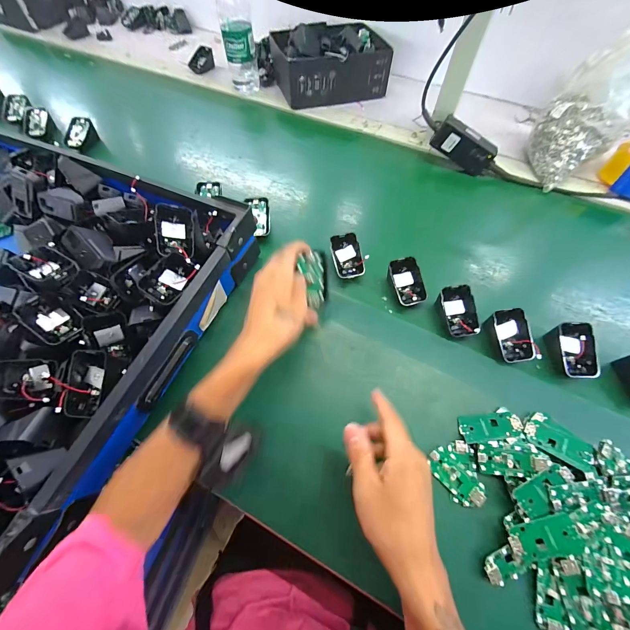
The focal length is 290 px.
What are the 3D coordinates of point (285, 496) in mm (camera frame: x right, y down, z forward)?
(-34, 204, 326)

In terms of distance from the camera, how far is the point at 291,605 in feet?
1.231

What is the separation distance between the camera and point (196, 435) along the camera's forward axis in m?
0.279

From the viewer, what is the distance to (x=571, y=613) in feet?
0.894

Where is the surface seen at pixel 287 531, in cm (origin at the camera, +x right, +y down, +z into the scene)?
(-3.0, 23.3, 31.3)

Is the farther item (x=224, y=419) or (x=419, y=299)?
(x=419, y=299)

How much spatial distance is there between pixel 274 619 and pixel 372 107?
0.944 metres

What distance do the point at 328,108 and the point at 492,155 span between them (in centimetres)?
38.4

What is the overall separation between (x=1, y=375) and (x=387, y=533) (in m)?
0.429

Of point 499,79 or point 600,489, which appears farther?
point 499,79

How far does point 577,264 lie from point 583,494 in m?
0.494

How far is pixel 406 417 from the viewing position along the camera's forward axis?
0.351m

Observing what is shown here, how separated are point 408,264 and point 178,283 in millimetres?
315

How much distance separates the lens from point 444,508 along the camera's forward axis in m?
0.315

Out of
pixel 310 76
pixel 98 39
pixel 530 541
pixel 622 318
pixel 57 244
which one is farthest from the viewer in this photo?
pixel 98 39

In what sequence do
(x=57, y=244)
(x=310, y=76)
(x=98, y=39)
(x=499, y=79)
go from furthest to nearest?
(x=98, y=39) → (x=499, y=79) → (x=310, y=76) → (x=57, y=244)

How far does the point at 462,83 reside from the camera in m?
0.500

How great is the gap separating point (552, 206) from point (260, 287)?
0.669 meters

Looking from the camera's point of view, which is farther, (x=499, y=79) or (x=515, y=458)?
(x=499, y=79)

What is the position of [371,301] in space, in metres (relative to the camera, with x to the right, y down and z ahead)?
(0.086, -0.021, 0.440)

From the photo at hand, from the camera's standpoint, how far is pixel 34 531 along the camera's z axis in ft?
0.836

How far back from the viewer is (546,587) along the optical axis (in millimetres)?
281

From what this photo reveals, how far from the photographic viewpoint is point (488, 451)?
325mm
